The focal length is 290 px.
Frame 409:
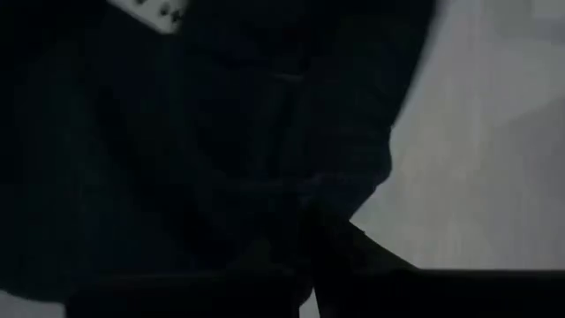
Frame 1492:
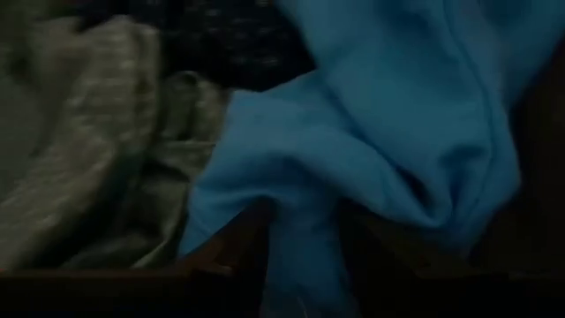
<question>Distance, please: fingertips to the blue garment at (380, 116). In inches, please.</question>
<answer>1.7 inches</answer>
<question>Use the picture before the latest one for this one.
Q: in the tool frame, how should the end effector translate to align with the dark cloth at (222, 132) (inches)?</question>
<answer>left: 1.6 inches and up: 0.9 inches</answer>
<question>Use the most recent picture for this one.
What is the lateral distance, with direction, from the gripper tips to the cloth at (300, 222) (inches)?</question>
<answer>left: 0.2 inches</answer>
